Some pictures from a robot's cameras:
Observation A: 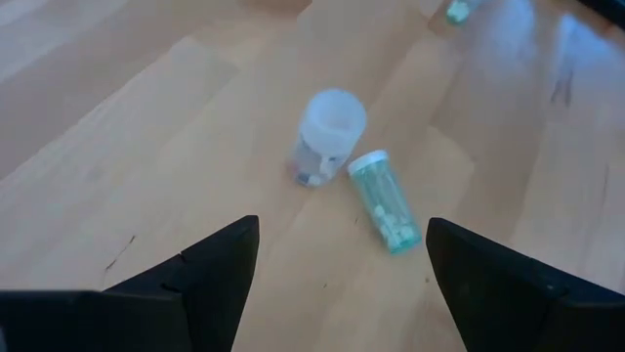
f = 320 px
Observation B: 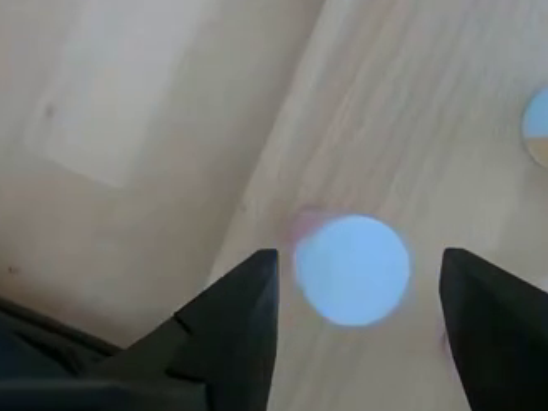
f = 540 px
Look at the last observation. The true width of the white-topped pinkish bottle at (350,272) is 2.8 centimeters.
